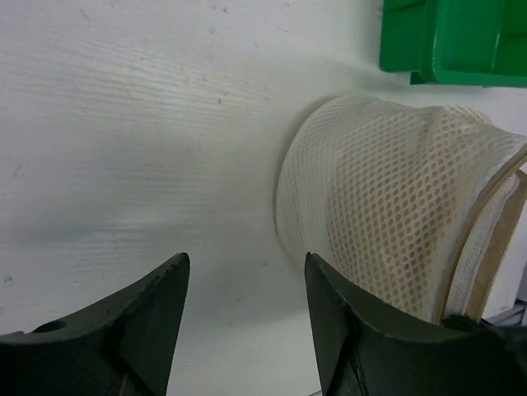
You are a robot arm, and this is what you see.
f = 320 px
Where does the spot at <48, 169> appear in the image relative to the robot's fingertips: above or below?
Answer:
In the image, the spot at <48, 169> is above the robot's fingertips.
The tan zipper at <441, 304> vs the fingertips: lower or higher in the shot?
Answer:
The tan zipper at <441, 304> is lower in the shot.
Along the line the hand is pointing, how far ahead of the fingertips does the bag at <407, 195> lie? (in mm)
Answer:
The forward distance from the fingertips along the gripper's pointing direction to the bag at <407, 195> is 40 mm.
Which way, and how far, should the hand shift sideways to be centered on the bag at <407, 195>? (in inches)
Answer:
The TCP must translate sideways to align with the bag at <407, 195>, by 3.4 in right.
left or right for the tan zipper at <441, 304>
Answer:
With the gripper as reference, the tan zipper at <441, 304> sits to the right.
